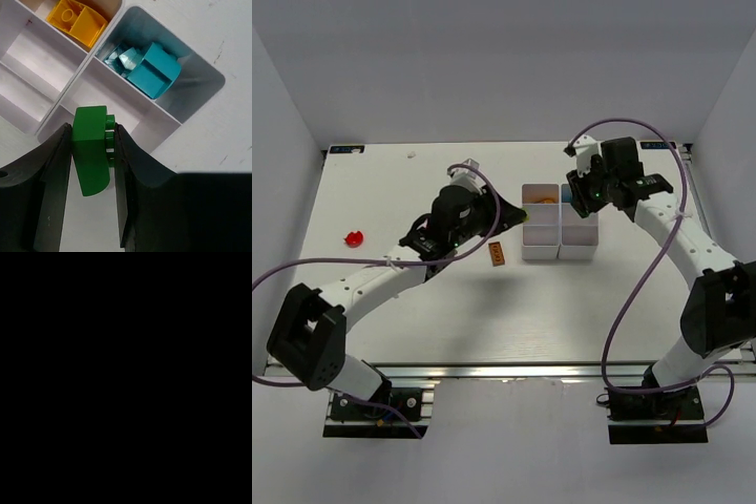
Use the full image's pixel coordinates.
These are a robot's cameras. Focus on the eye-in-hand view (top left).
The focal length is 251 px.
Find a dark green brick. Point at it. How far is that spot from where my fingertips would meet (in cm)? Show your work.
Where the fingertips would meet: at (93, 130), depth ~ 14.9 cm
Dark green brick: at (89, 150), depth ~ 13.5 cm
Forward = object depth - fingertip depth = 13.5 - 14.9 = -1.4 cm
Right of the fingertips ~ -0.1 cm
Down from the fingertips ~ 0.9 cm
Straight-line distance = sqrt(forward**2 + right**2 + down**2) = sqrt((-1.4)**2 + (-0.1)**2 + 0.9**2) = 1.7 cm
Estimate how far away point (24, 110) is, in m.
0.312
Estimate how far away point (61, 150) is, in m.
0.106
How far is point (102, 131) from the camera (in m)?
0.136
